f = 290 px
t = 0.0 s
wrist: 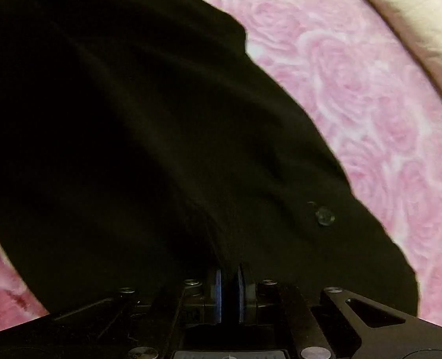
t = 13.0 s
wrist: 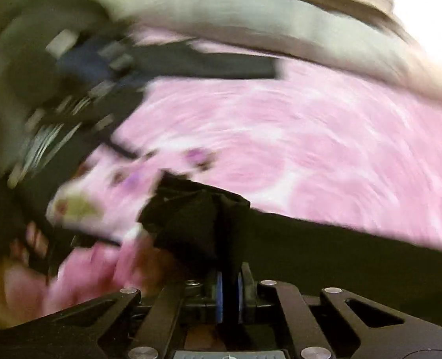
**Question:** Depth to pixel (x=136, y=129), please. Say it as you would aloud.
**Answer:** Sixteen inches

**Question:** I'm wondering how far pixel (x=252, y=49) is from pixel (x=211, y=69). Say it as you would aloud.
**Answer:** Seven inches

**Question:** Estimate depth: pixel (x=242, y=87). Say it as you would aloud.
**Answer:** Twenty-one inches

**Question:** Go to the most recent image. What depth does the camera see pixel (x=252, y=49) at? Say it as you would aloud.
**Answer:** Twenty-six inches

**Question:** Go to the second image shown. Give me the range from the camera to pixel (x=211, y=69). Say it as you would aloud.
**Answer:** Twenty-two inches

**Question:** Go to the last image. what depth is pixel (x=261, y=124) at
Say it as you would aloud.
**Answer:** Seventeen inches

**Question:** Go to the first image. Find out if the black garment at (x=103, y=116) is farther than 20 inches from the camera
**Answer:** No

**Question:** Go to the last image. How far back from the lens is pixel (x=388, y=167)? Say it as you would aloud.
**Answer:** Fifteen inches

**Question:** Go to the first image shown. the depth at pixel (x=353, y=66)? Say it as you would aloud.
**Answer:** Fourteen inches

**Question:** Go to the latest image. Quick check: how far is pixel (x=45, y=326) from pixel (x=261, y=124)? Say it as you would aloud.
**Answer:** Sixteen inches

